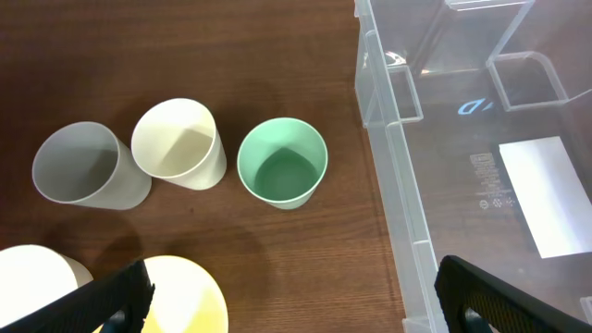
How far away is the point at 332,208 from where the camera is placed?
327mm

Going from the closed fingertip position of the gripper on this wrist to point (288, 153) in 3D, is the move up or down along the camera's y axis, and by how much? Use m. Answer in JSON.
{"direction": "up", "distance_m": 0.049}

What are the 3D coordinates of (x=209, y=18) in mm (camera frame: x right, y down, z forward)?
(-124, -212, 423)

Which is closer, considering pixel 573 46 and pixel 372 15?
pixel 372 15

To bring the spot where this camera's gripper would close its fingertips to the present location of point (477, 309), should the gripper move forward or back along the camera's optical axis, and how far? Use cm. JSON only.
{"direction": "back", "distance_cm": 1.9}

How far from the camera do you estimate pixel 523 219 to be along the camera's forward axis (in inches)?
12.25

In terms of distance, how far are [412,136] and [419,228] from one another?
188 millimetres

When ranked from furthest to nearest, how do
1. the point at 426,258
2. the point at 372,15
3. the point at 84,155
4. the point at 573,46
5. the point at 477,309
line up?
the point at 573,46, the point at 84,155, the point at 372,15, the point at 426,258, the point at 477,309

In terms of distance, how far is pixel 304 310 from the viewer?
11.60 inches

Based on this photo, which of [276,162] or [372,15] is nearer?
[372,15]

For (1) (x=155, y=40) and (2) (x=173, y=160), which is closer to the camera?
(2) (x=173, y=160)

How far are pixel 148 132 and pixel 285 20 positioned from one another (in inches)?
9.82

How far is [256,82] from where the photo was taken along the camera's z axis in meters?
0.384

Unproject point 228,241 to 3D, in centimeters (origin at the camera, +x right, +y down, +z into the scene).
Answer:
(-7.3, 7.9, 31.9)

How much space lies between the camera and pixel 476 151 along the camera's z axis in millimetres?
337

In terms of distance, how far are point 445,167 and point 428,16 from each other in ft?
0.531

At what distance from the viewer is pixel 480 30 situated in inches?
12.47

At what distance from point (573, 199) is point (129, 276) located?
411mm

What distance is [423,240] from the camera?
0.593 feet

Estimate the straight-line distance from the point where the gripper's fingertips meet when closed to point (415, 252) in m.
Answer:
0.119

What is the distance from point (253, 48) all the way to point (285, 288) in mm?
302

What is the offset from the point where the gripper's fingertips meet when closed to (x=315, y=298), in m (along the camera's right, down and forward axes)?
(0.020, 0.096, 0.202)

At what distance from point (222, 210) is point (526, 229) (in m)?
0.322

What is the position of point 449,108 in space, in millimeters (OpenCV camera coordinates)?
(181, -70, 356)

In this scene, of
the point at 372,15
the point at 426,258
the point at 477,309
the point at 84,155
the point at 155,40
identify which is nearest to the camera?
the point at 477,309

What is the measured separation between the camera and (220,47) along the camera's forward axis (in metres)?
0.405

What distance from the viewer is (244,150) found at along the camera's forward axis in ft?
0.881
